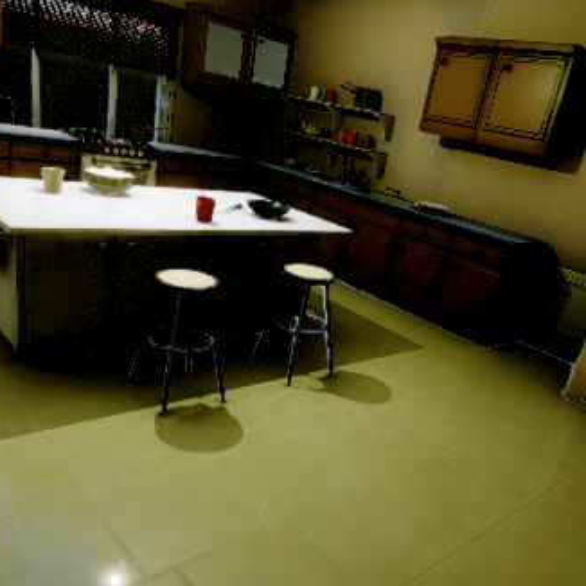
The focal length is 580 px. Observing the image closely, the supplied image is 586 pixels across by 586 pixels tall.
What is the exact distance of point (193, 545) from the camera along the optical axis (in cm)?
198

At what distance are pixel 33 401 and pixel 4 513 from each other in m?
0.80

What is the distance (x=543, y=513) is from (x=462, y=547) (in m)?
0.56

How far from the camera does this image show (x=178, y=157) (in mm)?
6121

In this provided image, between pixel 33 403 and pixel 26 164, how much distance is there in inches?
125

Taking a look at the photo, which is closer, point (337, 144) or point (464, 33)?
point (464, 33)

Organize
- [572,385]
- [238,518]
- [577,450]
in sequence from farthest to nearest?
[572,385]
[577,450]
[238,518]

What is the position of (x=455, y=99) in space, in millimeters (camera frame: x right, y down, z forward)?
(1358, -1553, 4867)

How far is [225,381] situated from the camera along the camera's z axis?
3245 mm

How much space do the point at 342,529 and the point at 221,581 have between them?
55 centimetres

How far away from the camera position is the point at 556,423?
3401 mm

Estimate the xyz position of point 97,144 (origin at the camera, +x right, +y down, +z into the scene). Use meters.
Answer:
(-1.74, -1.30, 5.53)

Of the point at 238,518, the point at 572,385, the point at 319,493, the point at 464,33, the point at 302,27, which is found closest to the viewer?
the point at 238,518

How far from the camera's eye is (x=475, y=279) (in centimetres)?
456

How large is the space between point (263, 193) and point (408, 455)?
4.29 metres

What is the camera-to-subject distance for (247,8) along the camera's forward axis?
22.6 ft

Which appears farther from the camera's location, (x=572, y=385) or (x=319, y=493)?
(x=572, y=385)

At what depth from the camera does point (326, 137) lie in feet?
21.6

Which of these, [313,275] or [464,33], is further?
[464,33]

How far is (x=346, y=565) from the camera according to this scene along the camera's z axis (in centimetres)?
198

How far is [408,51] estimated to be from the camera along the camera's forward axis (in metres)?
5.66

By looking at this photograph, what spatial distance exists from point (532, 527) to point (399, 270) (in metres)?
3.03

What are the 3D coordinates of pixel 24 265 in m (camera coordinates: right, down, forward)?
(-1.26, -0.11, 2.85)
